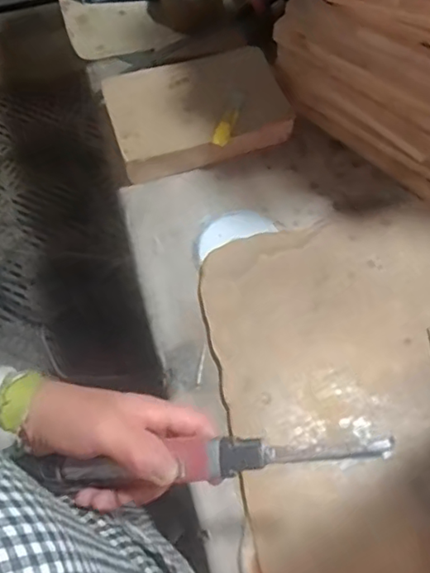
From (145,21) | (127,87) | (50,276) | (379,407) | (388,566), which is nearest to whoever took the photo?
(388,566)

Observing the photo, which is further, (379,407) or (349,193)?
(349,193)

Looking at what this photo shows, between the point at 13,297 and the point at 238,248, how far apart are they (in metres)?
0.844

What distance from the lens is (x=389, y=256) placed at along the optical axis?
2.316 ft

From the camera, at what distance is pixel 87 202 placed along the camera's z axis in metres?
1.490

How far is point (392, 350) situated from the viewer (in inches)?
25.72

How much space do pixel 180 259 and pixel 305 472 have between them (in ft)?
0.905

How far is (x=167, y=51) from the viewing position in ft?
2.504

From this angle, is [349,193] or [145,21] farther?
[145,21]

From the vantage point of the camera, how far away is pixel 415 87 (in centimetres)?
66.7

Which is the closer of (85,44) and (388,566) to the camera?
(388,566)

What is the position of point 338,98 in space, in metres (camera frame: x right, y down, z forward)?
(0.172, -0.262, 0.752)

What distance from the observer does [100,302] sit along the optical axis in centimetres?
133.8

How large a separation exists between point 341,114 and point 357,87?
2.09 inches

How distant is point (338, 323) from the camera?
667 mm

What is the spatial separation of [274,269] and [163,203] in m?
0.163

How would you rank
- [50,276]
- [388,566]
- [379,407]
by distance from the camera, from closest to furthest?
1. [388,566]
2. [379,407]
3. [50,276]

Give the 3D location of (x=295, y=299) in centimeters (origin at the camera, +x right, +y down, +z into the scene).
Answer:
(9.7, 1.4, 67.5)

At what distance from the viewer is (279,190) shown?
0.720 metres

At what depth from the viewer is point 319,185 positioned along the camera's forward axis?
73.1 centimetres

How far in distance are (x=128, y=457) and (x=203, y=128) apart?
45.0cm

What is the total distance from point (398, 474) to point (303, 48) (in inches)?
21.17

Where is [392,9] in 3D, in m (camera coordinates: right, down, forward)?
(0.189, -0.296, 0.561)
